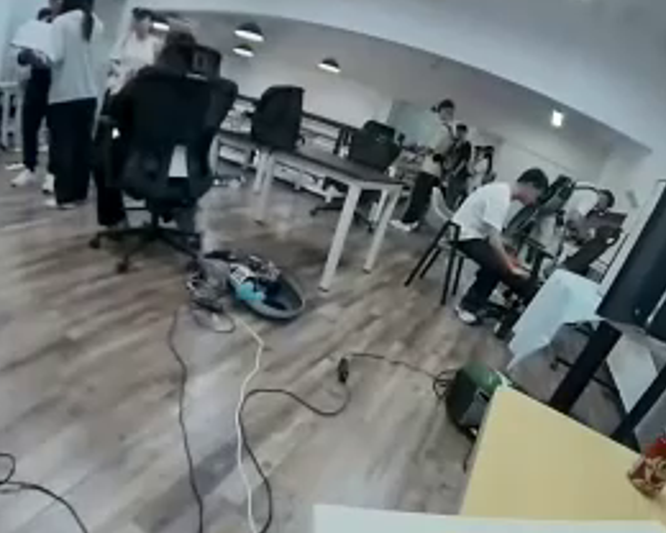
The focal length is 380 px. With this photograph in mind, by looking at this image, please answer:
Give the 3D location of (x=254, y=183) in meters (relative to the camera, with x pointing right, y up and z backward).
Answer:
(-0.921, 0.993, -4.806)

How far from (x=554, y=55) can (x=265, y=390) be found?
4.474m

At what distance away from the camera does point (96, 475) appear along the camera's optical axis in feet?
3.051

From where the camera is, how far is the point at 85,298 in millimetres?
1757

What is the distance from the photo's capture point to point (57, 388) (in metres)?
1.204

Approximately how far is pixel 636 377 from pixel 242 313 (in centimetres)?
251.6

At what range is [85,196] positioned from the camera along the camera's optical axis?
2984 millimetres

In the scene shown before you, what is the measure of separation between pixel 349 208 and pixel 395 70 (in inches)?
159.67

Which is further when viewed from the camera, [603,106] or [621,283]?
[603,106]

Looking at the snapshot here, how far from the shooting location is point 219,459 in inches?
42.85

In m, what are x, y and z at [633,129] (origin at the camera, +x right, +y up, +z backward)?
(3.034, 1.670, -3.469)

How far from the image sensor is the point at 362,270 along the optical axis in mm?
3104

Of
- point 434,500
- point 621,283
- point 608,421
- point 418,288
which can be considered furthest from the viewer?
point 418,288

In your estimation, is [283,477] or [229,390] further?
[229,390]

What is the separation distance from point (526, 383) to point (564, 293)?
3.065 ft

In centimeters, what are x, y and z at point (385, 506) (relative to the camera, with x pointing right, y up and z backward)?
(14.6, -73.8, -103.8)

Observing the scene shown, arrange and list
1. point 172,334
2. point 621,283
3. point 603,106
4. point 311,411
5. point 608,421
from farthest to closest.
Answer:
point 603,106, point 608,421, point 172,334, point 311,411, point 621,283

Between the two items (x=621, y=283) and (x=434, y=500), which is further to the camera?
(x=434, y=500)

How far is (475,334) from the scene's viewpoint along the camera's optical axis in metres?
2.547

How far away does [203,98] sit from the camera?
1993mm

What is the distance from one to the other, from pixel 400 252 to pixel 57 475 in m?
3.453

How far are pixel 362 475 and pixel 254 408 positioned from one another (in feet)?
1.525

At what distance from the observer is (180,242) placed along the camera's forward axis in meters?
2.404
